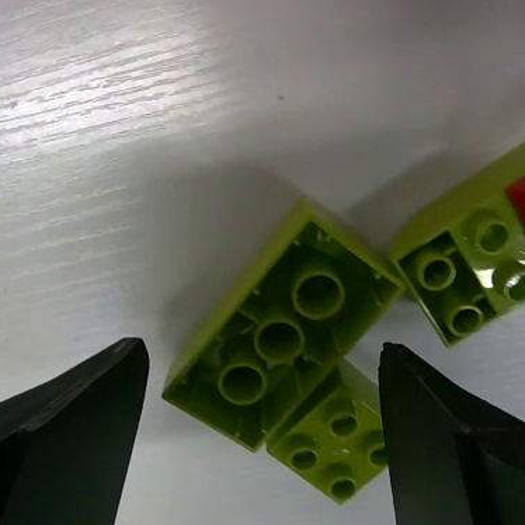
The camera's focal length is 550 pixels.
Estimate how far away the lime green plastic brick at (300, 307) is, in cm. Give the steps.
Real size ≈ 6.5 cm
Opposite edges: (207, 423), (356, 239)
Size in pixels = √((356 - 207)² + (423 - 239)²) = 237 px
Depth = focal length · real size / size in pixels = 550 · 6.5 / 237 = 15.1 cm
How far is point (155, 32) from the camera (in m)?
0.134
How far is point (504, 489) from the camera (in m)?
0.063
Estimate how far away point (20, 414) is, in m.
0.092
